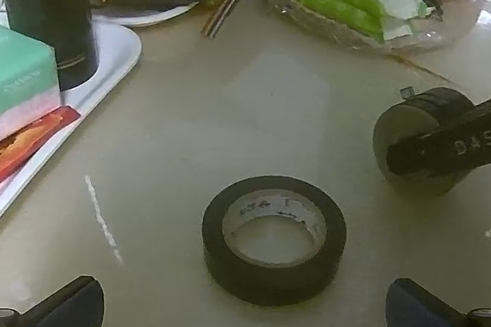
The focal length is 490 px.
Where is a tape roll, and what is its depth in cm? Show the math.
Pixel: (270, 284)
Endpoints: (203, 240), (345, 240)
Size in pixels = 345 - 203 = 142 px
Actual size ≈ 7.1 cm
Distance = focal length · actual size / size in pixels = 490 · 7.1 / 142 = 24.5 cm
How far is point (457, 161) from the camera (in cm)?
17.1
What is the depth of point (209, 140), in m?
0.32
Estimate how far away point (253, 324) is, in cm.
22.8
